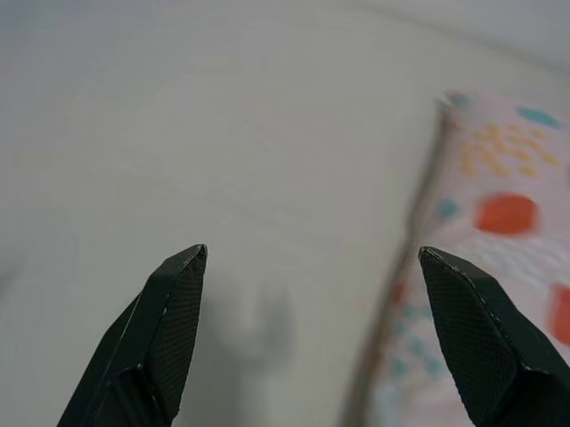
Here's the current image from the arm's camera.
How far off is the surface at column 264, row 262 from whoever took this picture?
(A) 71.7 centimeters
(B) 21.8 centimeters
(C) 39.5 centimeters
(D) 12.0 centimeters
(C)
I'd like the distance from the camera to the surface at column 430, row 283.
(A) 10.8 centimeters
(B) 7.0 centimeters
(A)
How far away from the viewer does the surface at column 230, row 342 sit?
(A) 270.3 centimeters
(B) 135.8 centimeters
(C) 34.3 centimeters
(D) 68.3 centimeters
(C)
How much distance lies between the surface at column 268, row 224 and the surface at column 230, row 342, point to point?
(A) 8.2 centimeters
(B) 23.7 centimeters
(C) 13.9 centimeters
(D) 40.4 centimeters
(C)
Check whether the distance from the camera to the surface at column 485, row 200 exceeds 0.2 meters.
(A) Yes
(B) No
(A)
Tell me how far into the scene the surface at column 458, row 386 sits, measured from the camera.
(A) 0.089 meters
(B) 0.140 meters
(A)
